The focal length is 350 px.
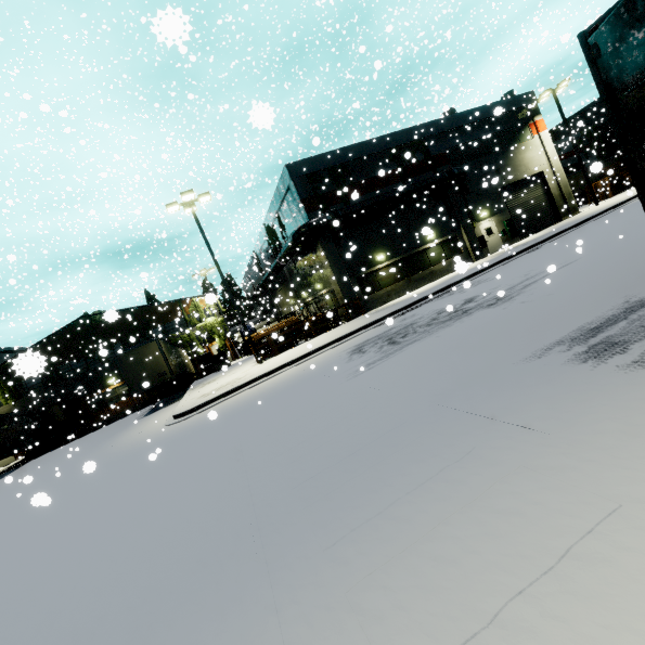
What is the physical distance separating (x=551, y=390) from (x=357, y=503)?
2.68 m

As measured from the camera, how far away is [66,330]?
33298mm

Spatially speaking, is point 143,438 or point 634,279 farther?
point 143,438

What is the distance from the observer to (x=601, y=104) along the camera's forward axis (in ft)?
211

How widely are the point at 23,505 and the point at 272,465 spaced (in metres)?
10.7

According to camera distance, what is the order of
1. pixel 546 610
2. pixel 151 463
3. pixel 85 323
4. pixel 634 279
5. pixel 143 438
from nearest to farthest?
pixel 546 610 → pixel 634 279 → pixel 151 463 → pixel 143 438 → pixel 85 323

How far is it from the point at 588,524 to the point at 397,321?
1295 cm

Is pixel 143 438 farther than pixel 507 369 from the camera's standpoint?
Yes

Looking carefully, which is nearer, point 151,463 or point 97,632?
point 97,632

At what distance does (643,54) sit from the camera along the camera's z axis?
3932 millimetres

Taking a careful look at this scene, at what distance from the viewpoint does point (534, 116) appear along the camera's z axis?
29.0 metres

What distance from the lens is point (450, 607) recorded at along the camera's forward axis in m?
2.21

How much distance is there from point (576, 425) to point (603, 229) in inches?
664

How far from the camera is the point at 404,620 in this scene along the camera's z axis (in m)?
2.24

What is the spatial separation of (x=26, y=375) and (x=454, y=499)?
129 inches

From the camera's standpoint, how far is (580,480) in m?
2.73

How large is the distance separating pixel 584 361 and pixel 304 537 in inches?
162

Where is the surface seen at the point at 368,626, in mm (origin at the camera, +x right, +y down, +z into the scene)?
(300, 2008, 2310)

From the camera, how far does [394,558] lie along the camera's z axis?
2.76 m

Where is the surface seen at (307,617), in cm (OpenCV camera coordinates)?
(-11, 218, 257)

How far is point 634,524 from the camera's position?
2.23 meters

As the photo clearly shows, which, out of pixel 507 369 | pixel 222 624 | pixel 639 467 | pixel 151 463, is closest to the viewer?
pixel 639 467

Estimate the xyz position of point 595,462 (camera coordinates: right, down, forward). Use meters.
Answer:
(2.21, 1.13, 2.84)
